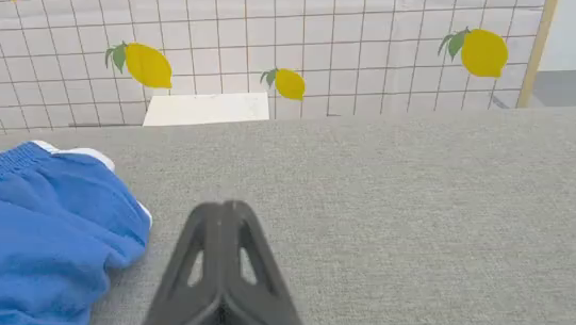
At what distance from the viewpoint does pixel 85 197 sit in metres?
0.27

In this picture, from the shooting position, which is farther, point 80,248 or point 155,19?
point 155,19

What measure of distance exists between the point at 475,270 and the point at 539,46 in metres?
0.78

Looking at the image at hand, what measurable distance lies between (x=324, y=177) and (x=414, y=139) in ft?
0.30

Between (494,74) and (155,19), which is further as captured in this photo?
(494,74)

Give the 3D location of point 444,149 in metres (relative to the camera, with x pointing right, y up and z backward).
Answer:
(0.114, 0.010, -0.414)

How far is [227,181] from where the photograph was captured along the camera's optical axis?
1.234ft

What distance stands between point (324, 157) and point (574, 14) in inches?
37.36

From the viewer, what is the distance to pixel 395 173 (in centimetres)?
38.7

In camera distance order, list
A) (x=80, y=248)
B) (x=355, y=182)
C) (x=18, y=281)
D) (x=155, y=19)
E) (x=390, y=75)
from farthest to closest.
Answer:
(x=390, y=75) → (x=155, y=19) → (x=355, y=182) → (x=80, y=248) → (x=18, y=281)

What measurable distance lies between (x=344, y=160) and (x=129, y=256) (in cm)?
19.2

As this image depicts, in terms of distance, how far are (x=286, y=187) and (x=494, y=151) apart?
6.22 inches

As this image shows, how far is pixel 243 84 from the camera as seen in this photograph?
3.174 feet

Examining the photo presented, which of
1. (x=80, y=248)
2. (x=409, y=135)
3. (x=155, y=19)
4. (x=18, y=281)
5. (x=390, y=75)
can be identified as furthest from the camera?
(x=390, y=75)

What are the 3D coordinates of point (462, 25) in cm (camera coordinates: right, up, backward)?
(28.5, 22.9, -93.5)

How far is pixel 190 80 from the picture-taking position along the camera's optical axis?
95.7cm

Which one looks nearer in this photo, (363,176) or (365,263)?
(365,263)

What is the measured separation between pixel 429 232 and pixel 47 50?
2.648 feet

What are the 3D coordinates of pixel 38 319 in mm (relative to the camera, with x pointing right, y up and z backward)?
(-106, -67, -208)

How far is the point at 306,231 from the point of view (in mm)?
331

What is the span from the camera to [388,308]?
0.28 metres

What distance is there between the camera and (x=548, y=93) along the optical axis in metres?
1.22

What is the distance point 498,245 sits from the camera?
0.32 meters
